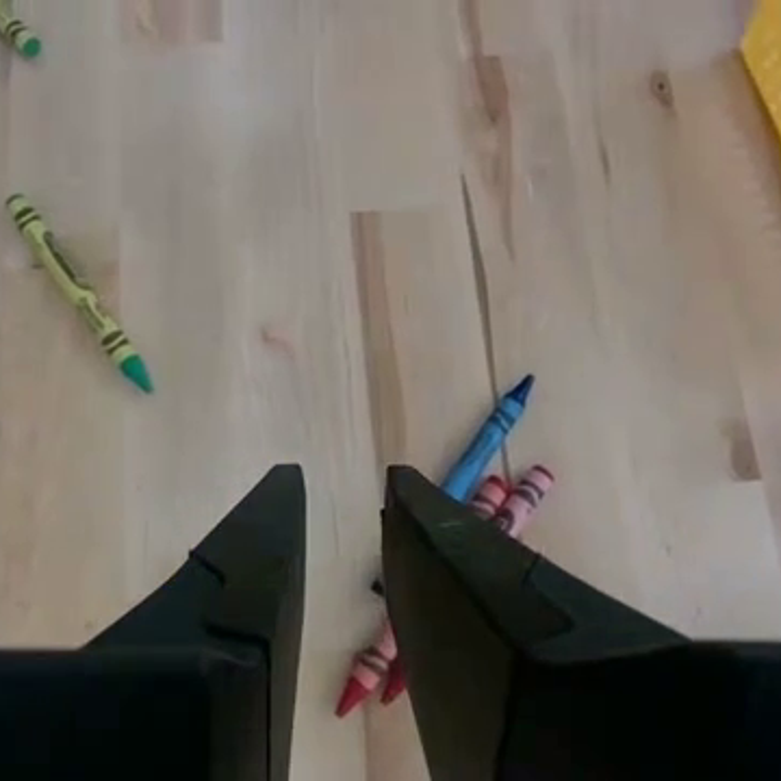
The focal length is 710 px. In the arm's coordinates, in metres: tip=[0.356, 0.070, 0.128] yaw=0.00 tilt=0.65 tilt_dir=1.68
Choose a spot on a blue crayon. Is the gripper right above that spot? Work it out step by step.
Blue crayon: at (487, 441)
Spot straight below the gripper: (351, 550)
Gap right in the image ≈ 0.046 m
Gap up in the image ≈ 0.035 m
Image right, in the arm's axes = (cos(yaw), sin(yaw)) = (cos(0.00), sin(0.00)) = (1.000, 0.000)
Image up, in the arm's axes = (-sin(yaw), cos(yaw)) = (0.000, 1.000)
Move = gap right × image right + gap up × image up = 0.046 × (1.000, 0.000) + 0.035 × (0.000, 1.000) = (0.046, 0.035) m
New position = tip + move = (0.356, 0.070) + (0.046, 0.035) = (0.402, 0.105) m
Length of the move = √(0.046² + 0.035²) = 0.058 m
Lined up (within 0.02 m)? 0.058 ≥ 0.02, so no
